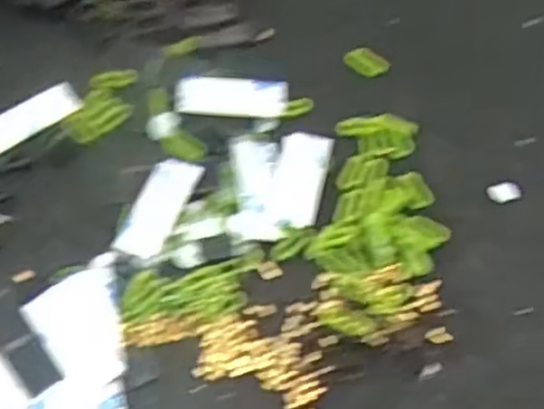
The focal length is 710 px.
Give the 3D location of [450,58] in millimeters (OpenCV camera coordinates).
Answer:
(94, -77, 393)

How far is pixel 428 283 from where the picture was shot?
0.330 metres

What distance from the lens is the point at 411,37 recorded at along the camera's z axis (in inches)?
15.81

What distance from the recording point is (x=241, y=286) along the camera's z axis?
0.324m

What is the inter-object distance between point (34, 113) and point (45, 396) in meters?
0.148

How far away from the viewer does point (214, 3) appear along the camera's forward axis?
1.305 feet

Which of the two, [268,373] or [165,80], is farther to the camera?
[165,80]

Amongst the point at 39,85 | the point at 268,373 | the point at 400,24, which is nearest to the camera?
the point at 268,373

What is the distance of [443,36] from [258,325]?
7.62 inches

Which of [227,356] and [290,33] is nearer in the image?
[227,356]

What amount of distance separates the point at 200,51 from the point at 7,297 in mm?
162

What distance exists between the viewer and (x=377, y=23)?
0.407 metres

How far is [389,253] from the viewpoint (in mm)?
334

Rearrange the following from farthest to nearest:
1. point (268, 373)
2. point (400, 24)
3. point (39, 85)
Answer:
point (400, 24)
point (39, 85)
point (268, 373)

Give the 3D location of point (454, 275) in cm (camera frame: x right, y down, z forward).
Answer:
(8.3, 3.3, 33.3)

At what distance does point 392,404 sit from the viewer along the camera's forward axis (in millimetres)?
303

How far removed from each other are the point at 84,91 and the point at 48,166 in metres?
0.048

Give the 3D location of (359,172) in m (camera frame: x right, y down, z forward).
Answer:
(0.042, -0.015, 0.356)

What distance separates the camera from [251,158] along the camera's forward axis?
351 millimetres

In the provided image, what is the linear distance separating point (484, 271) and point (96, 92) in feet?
0.692

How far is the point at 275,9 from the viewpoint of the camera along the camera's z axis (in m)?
0.404

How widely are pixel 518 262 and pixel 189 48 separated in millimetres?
197

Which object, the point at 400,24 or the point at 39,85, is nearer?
the point at 39,85
